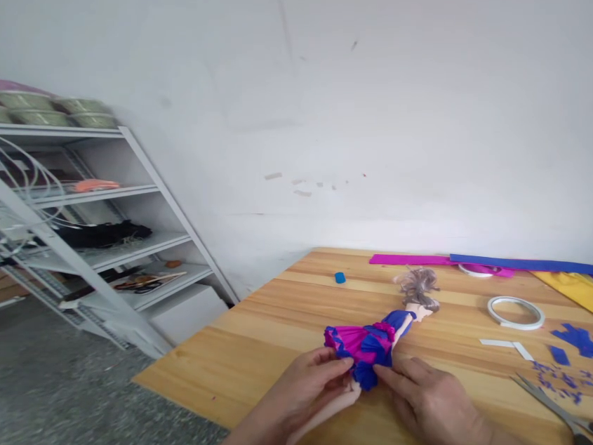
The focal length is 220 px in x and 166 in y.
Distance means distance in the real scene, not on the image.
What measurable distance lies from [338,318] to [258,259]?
756 millimetres

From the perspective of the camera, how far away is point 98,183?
1.107 m

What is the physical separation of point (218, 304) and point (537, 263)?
1.451 m

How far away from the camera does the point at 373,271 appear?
59.7cm

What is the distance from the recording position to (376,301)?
1.563 feet

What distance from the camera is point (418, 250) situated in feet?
2.048

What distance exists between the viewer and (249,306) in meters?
0.587

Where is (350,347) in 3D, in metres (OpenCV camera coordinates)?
(0.078, 0.246, 0.305)

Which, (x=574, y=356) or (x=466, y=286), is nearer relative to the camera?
(x=574, y=356)

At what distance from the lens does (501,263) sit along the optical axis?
0.455 metres

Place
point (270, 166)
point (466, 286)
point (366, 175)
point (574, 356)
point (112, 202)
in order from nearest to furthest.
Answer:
point (574, 356), point (466, 286), point (366, 175), point (270, 166), point (112, 202)

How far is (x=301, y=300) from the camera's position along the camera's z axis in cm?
55.7

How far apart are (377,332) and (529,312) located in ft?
1.033

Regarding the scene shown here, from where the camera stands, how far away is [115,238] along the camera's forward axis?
110.7cm

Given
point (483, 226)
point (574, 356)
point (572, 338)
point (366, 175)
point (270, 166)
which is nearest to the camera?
point (574, 356)

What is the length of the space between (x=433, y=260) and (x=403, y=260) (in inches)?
3.55

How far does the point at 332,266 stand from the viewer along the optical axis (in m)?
0.682

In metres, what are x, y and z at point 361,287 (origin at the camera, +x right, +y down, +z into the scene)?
(0.166, 0.226, 0.543)

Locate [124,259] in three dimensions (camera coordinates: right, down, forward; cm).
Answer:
(-61.7, 19.5, 107.4)

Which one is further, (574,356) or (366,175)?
(366,175)

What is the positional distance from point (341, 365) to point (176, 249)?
1.508 m

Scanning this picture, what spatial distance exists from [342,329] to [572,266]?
2.001 feet

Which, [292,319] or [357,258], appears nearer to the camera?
[292,319]
